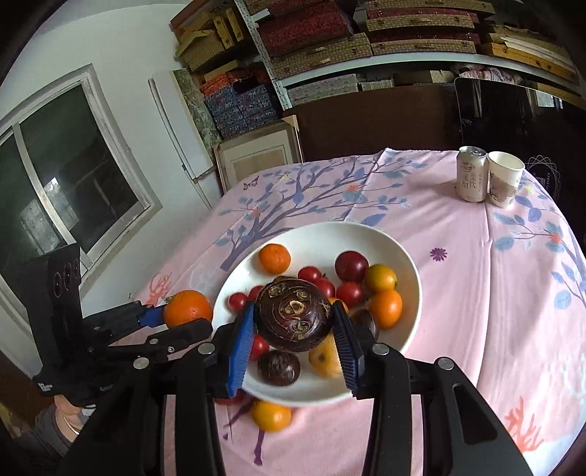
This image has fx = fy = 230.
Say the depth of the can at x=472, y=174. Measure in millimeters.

~275mm

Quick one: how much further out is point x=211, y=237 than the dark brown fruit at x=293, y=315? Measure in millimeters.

~400mm

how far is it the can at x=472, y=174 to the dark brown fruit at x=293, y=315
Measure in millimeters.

~378mm

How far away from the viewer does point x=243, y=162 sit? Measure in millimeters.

~1361mm

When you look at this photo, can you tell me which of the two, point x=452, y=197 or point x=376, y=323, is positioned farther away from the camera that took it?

point x=452, y=197

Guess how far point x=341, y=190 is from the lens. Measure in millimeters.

~471mm

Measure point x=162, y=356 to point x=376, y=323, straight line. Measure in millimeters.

~181mm

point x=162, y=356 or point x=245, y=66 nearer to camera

point x=162, y=356

